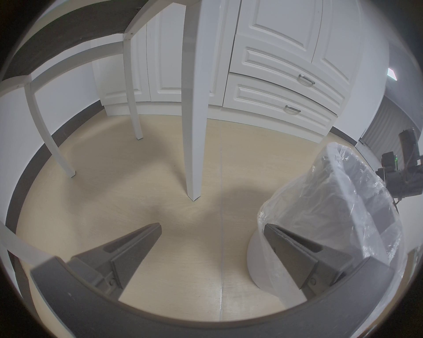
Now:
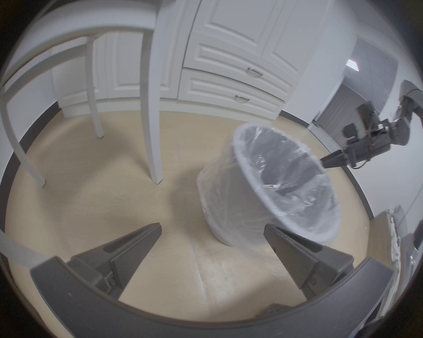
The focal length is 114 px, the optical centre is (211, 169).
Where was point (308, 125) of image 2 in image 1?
[356, 142]
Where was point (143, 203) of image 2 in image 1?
[173, 221]
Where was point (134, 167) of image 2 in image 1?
[169, 176]
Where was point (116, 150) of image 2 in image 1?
[153, 155]
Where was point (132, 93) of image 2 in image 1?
[175, 98]
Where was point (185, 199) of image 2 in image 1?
[223, 226]
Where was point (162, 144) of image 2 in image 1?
[204, 154]
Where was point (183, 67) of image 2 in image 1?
[229, 72]
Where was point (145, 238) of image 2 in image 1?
on the gripper
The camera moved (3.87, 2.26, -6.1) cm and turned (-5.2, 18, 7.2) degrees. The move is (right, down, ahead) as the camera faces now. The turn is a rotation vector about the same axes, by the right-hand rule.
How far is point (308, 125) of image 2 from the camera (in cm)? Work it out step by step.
Match in image 1: (356, 142)
Lens distortion: too large to triangulate
Depth by eye ≈ 177.6 cm
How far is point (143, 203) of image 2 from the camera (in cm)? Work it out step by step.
Match in image 1: (173, 221)
Lens distortion: too large to triangulate
Depth by eye ≈ 28.3 cm
